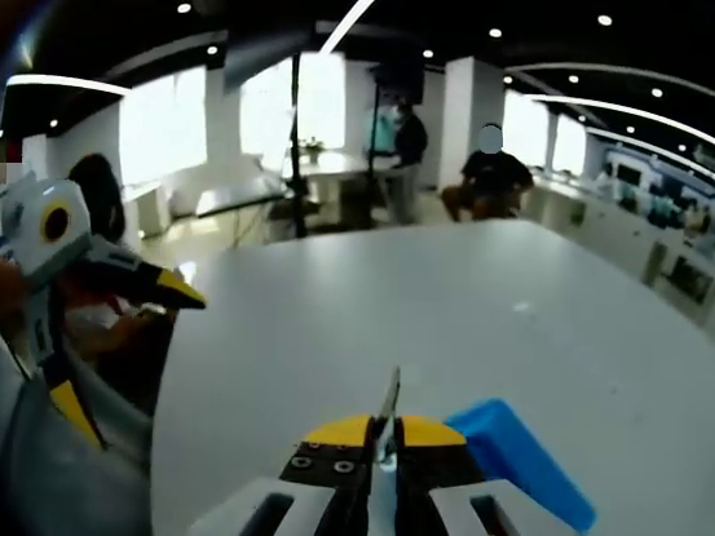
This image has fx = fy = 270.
**I need the actual distance from the surface at (614, 234) to the container at (522, 461), not the on-screen one. No need to be exact. Answer in a sentence.**
The actual distance between the surface at (614, 234) and the container at (522, 461) is close to 245 cm.

**Which lies at a shorter distance from the camera: the surface at (251, 189) or the container at (522, 461)? Answer in a sentence.**
Comparing the surface at (251, 189) with the container at (522, 461), the nearer to the camera is the container at (522, 461).

**Camera-to-surface at (597, 384) range? No need to be exact. Answer in a sentence.**
Looking through the camera, the surface at (597, 384) is about 26 cm away.

